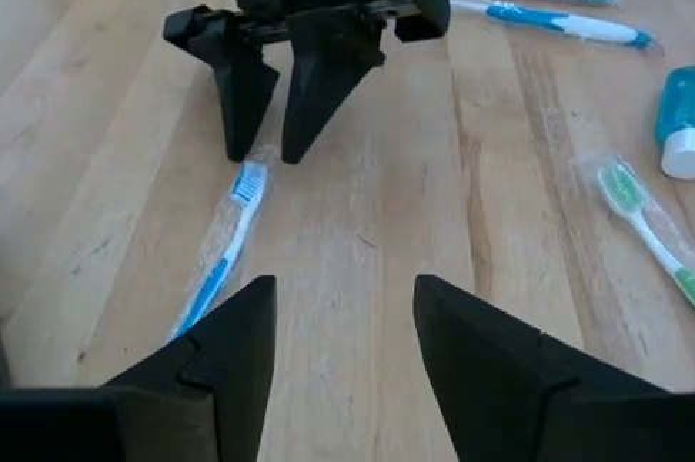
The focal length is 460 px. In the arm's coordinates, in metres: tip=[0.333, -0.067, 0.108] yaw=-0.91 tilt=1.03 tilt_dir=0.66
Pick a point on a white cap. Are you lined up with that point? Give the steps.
White cap: pixel (688, 156)
Going straight down, the gripper lands at: (325, 421)
Offset right in the image: about 0.208 m
Offset up in the image: about 0.132 m
Image right, in the arm's axes = (cos(yaw), sin(yaw)) = (cos(-0.91), sin(-0.91)) = (0.614, -0.790)
Image up, in the arm's axes = (-sin(yaw), cos(yaw)) = (0.790, 0.614)
Move = offset right * image right + offset up * image up = 0.208 * (0.614, -0.790) + 0.132 * (0.790, 0.614) = (0.232, -0.083) m
Goal = tip + move = (0.333, -0.067) + (0.232, -0.083) = (0.565, -0.150) m
Length of the move = sqrt(0.232^2 + (-0.083)^2) = 0.246 m
Lined up (within 0.02 m)? 0.246 >= 0.02, so no
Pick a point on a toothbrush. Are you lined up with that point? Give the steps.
Toothbrush: pixel (621, 190)
Going straight down, the gripper lands at: (325, 421)
Offset right in the image: about 0.162 m
Offset up in the image: about 0.109 m
Image right, in the arm's axes = (cos(yaw), sin(yaw)) = (cos(-0.91), sin(-0.91)) = (0.614, -0.790)
Image up, in the arm's axes = (-sin(yaw), cos(yaw)) = (0.790, 0.614)
Move = offset right * image right + offset up * image up = 0.162 * (0.614, -0.790) + 0.109 * (0.790, 0.614) = (0.186, -0.061) m
Goal = tip + move = (0.333, -0.067) + (0.186, -0.061) = (0.519, -0.128) m
Length of the move = sqrt(0.186^2 + (-0.061)^2) = 0.196 m
Lined up (within 0.02 m)? 0.196 >= 0.02, so no
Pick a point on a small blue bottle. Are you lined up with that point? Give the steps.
Small blue bottle: pixel (694, 111)
Going straight down, the gripper lands at: (325, 421)
Offset right in the image: about 0.223 m
Offset up in the image: about 0.162 m
Image right, in the arm's axes = (cos(yaw), sin(yaw)) = (cos(-0.91), sin(-0.91)) = (0.614, -0.790)
Image up, in the arm's axes = (-sin(yaw), cos(yaw)) = (0.790, 0.614)
Move = offset right * image right + offset up * image up = 0.223 * (0.614, -0.790) + 0.162 * (0.790, 0.614) = (0.265, -0.077) m
Goal = tip + move = (0.333, -0.067) + (0.265, -0.077) = (0.598, -0.144) m
Length of the move = sqrt(0.265^2 + (-0.077)^2) = 0.276 m
Lined up (within 0.02 m)? 0.276 >= 0.02, so no
